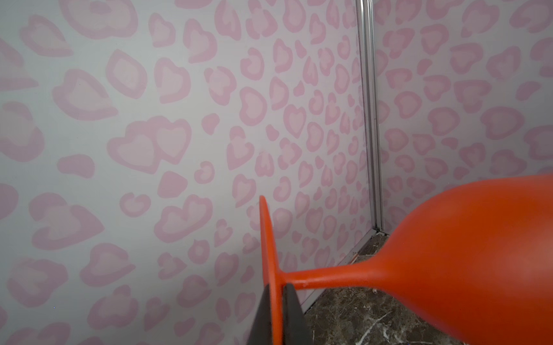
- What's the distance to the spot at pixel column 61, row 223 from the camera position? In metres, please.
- approx. 0.289 metres
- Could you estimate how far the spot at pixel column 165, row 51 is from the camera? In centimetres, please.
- approx. 34.1 centimetres
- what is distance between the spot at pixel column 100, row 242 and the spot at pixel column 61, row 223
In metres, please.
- approx. 0.051 metres
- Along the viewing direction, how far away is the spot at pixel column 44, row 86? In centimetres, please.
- approx. 26.6 centimetres
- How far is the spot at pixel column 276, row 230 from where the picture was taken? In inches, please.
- approx. 20.7 inches
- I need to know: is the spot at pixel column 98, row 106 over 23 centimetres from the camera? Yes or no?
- yes
